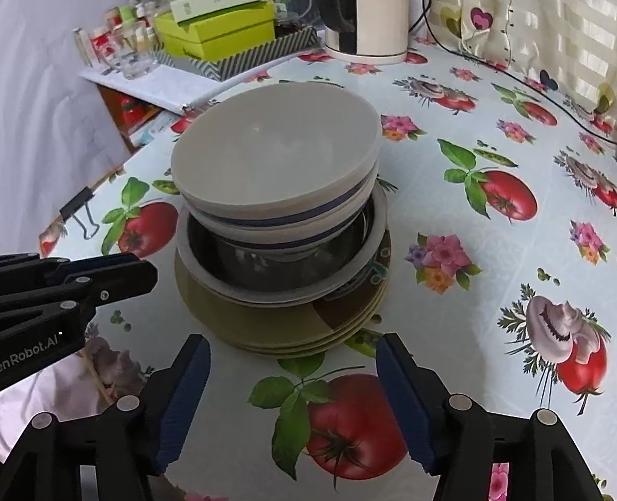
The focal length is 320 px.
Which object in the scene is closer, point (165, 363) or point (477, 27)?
point (165, 363)

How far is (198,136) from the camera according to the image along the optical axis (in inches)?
6.58

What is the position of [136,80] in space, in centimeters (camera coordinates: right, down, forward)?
(-35.0, -35.6, 51.9)

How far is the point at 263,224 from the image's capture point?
134mm

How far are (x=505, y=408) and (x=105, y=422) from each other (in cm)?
21.8

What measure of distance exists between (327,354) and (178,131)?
0.326 m

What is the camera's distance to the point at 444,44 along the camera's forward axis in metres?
0.502

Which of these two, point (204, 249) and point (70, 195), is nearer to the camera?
point (204, 249)

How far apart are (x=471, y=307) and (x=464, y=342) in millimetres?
28

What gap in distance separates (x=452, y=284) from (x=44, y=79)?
1.141 m

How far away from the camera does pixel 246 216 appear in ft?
0.425

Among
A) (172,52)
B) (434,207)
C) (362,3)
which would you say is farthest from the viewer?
(172,52)

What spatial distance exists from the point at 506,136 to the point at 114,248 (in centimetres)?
45.7

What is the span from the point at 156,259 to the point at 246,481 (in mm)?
191

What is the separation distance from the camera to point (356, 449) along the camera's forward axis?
16.0 cm

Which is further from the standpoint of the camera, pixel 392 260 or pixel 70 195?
pixel 70 195

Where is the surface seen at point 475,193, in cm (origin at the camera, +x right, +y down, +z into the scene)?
(15.9, -5.4, 26.8)

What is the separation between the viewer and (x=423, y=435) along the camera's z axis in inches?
2.68

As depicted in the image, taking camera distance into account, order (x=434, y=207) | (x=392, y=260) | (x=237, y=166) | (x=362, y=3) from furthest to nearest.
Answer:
(x=362, y=3), (x=434, y=207), (x=392, y=260), (x=237, y=166)

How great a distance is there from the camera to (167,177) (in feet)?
1.025

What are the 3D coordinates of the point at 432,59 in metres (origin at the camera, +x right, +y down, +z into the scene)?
(0.229, -0.346, 0.468)

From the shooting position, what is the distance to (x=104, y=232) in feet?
0.907

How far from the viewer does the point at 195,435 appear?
16.8 centimetres
